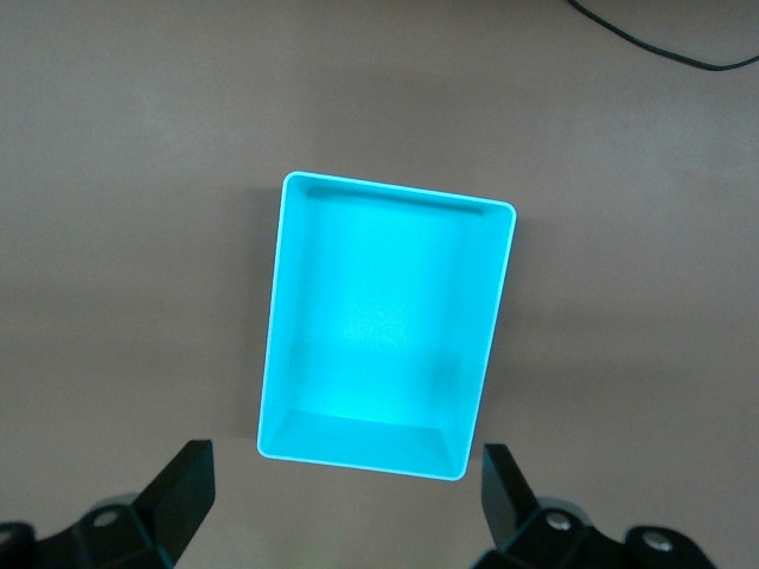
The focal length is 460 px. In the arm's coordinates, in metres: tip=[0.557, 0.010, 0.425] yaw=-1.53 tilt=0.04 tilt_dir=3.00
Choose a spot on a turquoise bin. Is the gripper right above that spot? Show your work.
Turquoise bin: at (384, 326)
Where the gripper would land: (373, 281)
Gap right in the picture: about 0.015 m
Gap up in the picture: about -0.059 m
Picture right, in the arm's axes = (cos(yaw), sin(yaw)) = (cos(-1.53), sin(-1.53)) = (0.041, -0.999)
Picture up, in the arm's axes = (-sin(yaw), cos(yaw)) = (0.999, 0.041)
Move = gap right * picture right + gap up * picture up = 0.015 * (0.041, -0.999) + (-0.059) * (0.999, 0.041) = (-0.058, -0.017) m
Target = tip + move = (0.557, 0.010) + (-0.058, -0.017) = (0.499, -0.007) m
Distance to move = sqrt((-0.058)^2 + (-0.017)^2) = 0.060 m
Lined up (within 0.02 m)? 0.060 >= 0.02, so no
